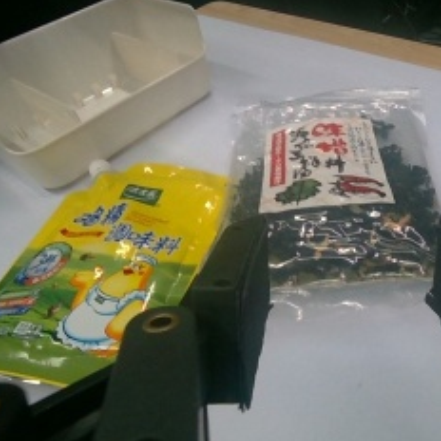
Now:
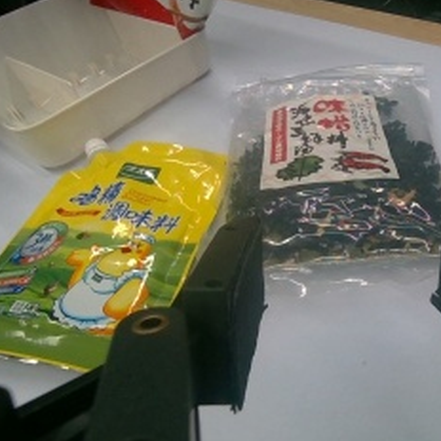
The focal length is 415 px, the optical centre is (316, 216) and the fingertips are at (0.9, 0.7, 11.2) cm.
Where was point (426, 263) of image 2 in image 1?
[420, 286]
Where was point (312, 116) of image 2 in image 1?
[311, 140]
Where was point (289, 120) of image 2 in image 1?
[288, 143]
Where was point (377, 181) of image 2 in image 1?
[373, 206]
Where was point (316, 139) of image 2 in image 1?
[314, 163]
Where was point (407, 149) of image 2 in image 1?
[403, 173]
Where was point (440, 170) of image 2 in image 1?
[434, 194]
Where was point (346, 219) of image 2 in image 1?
[343, 243]
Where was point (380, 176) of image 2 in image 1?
[376, 201]
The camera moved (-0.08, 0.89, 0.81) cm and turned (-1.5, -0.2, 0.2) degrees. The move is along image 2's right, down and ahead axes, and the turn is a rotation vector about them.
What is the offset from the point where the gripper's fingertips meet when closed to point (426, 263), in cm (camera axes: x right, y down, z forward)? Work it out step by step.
Same point in image 1: (420, 286)
Lens distortion: small
With the camera's turn undone = (420, 286) rotated by (1.5, 0.2, -0.2) degrees = (421, 275)
Parallax in y = 275 - 263 = 12 px
Pixels from centre = 275 - 216 = 59 px
Depth = (focal length * move down - pixels from centre * move ahead) / parallax = (415 * 0.89 - 59 * 0.81) / 12 = (369.35 - 47.79) / 12 = 321.56 / 12 = 26.8 cm
Right of the camera = (x - centre x) * depth / focal length = (426 - 316) * 26.8 / 415 = 7.1 cm
Down from the camera = (y - centre y) * depth / focal length = (263 - 216) * 26.8 / 415 = 3.0 cm
From the fingertips = (right, down, depth) - fingertips = (7.1, 3.0, 26.8) - (0.9, 0.7, 11.2) = (6.2, 2.3, 15.6) cm
Between the fingers? no
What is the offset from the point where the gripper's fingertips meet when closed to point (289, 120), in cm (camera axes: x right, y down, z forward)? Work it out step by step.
Same point in image 1: (288, 143)
Lens distortion: small
With the camera's turn undone = (288, 143) rotated by (1.5, 0.2, -0.2) degrees = (289, 132)
Parallax in y = 132 - 120 = 12 px
Pixels from centre = 132 - 216 = -84 px
Depth = (focal length * move down - pixels from centre * move ahead) / parallax = (415 * 0.89 - (-84) * 0.81) / 12 = (369.35 - (-68.04)) / 12 = 437.39 / 12 = 36.4 cm
Right of the camera = (x - centre x) * depth / focal length = (289 - 316) * 36.4 / 415 = -2.4 cm
Down from the camera = (y - centre y) * depth / focal length = (120 - 216) * 36.4 / 415 = -8.4 cm
From the fingertips = (right, down, depth) - fingertips = (-2.4, -8.4, 36.4) - (0.9, 0.7, 11.2) = (-3.3, -9.1, 25.2) cm
Between the fingers? no
